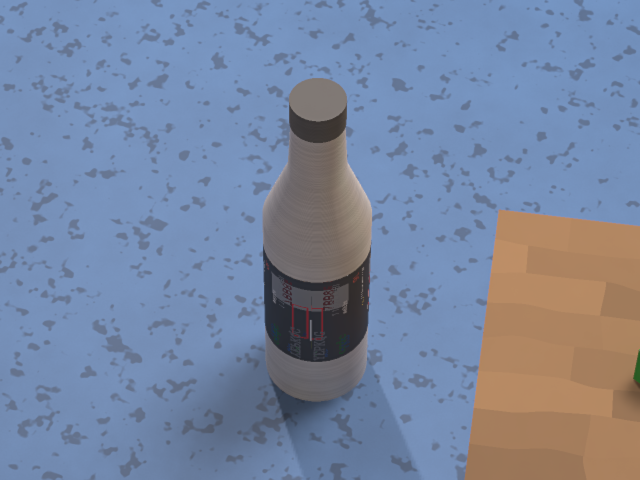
When you look at this picture and think about how far things are from the camera, which would you say is nearer, the spot at pixel (341,282) or the spot at pixel (275,159)?
Should be the spot at pixel (341,282).

When you look at this picture and think about how far things are from the camera, which would you say is nearer, the spot at pixel (246,84) or the bottle near (316,253)?
Should be the bottle near (316,253).

I need the depth offset of the spot at pixel (541,18) relative to the spot at pixel (266,294), please.
The spot at pixel (541,18) sits 0.24 m further back.

Depth to the spot at pixel (39,272), please.
Somewhere near 1.39 m.

